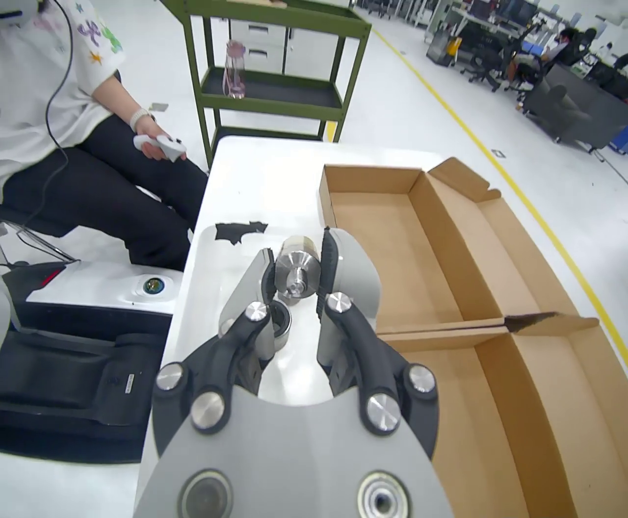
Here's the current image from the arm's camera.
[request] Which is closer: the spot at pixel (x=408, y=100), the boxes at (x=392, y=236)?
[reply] boxes at (x=392, y=236)
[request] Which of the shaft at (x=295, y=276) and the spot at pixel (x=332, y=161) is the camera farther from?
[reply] spot at pixel (x=332, y=161)
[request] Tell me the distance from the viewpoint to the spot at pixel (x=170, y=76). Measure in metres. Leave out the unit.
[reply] 1.865
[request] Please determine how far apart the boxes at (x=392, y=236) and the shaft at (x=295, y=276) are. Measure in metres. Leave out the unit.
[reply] 0.381
